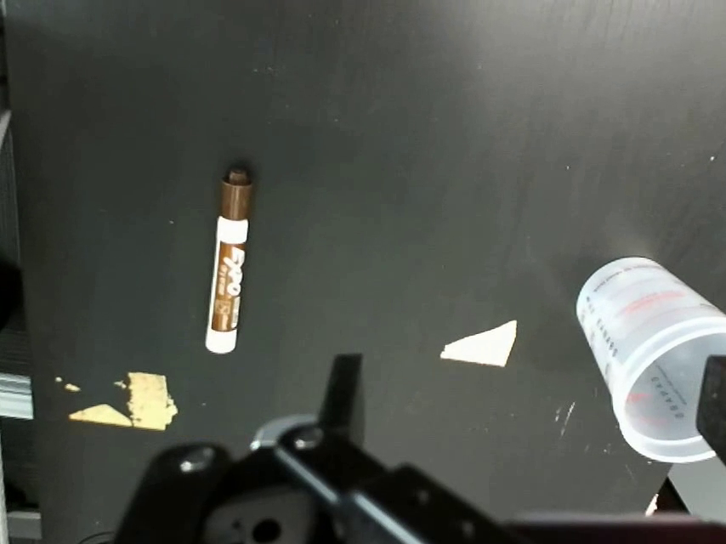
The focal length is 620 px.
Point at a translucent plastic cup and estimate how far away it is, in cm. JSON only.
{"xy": [637, 331], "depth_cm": 35.3}
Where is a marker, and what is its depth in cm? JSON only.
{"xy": [229, 263], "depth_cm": 38.3}
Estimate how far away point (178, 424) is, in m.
0.453
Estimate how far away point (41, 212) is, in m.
0.366
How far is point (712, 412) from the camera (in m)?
0.153
